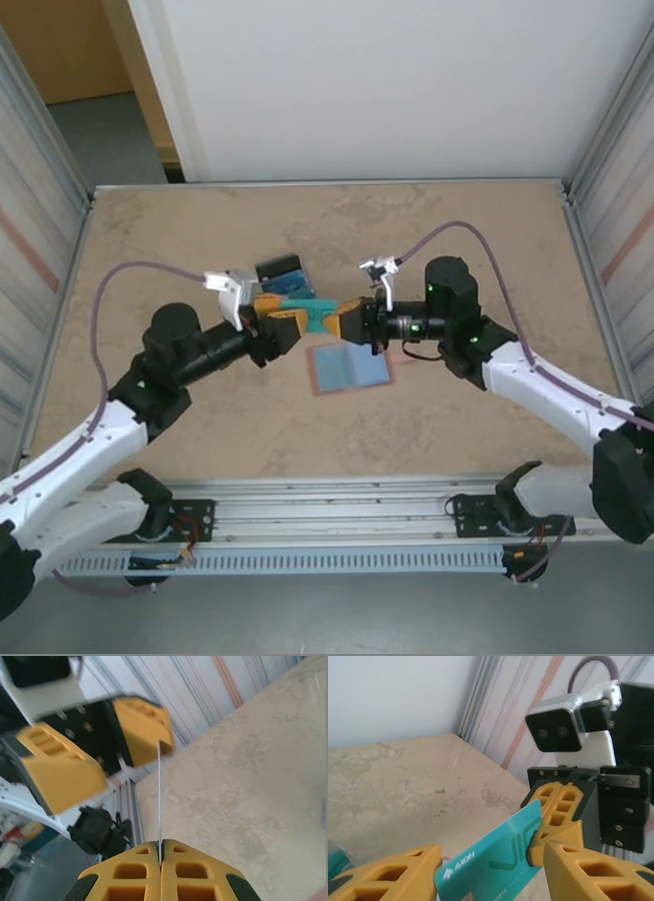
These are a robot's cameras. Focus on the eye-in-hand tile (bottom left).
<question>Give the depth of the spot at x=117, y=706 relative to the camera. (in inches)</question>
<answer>6.1 in</answer>
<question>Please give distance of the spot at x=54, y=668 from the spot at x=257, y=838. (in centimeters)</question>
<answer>35.3 cm</answer>
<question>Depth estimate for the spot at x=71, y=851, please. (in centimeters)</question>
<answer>67.2 cm</answer>
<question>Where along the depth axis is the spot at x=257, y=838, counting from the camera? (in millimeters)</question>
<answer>337 mm</answer>
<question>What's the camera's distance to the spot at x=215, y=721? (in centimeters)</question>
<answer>72.7 cm</answer>
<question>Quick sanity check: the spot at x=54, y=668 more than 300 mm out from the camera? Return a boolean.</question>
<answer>false</answer>
